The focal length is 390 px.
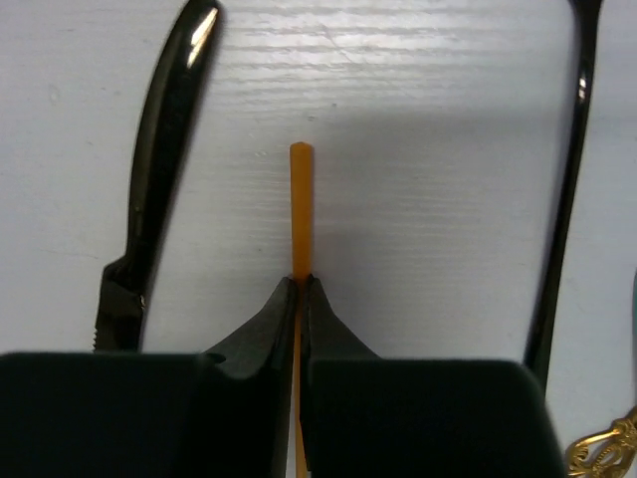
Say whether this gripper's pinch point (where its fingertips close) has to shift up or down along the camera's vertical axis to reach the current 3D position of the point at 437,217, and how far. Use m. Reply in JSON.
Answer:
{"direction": "up", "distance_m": 0.026}

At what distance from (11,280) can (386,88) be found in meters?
0.17

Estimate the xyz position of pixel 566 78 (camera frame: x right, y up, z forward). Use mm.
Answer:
(77, 52, 120)

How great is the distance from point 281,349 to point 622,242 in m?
0.13

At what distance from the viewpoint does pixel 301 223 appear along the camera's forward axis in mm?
141

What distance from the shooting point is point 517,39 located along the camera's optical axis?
0.12 metres

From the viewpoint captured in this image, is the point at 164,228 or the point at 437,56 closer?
the point at 437,56

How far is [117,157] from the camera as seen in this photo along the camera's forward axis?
139mm

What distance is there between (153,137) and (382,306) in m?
0.10

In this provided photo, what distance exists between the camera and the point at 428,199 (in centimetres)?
13.5

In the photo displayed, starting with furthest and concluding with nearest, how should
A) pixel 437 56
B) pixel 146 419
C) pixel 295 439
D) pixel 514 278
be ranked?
pixel 514 278
pixel 437 56
pixel 295 439
pixel 146 419

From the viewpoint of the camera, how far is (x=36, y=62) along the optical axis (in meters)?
0.13

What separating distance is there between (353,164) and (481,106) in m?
0.04

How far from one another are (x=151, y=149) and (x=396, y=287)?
100 mm

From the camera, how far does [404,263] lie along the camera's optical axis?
0.14 meters

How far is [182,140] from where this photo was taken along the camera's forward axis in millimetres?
132

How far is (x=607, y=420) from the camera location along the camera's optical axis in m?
0.16

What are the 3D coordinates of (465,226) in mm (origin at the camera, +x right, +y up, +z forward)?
(52, 6, 137)

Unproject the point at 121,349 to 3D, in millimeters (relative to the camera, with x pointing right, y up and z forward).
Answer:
(-83, -44, 164)

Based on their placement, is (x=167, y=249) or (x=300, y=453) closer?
(x=300, y=453)

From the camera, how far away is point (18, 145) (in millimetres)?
141

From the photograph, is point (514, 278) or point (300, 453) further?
point (514, 278)

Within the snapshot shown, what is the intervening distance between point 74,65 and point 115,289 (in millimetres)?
82

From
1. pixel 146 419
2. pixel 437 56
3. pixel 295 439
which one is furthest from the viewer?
pixel 437 56

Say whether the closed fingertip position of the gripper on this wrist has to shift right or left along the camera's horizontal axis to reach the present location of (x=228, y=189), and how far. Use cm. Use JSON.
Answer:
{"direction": "left", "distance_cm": 2.6}

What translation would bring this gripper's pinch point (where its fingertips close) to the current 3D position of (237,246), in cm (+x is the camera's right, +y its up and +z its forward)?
(-2.4, 1.6, -0.3)

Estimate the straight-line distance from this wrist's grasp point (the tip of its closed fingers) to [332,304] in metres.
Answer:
0.01
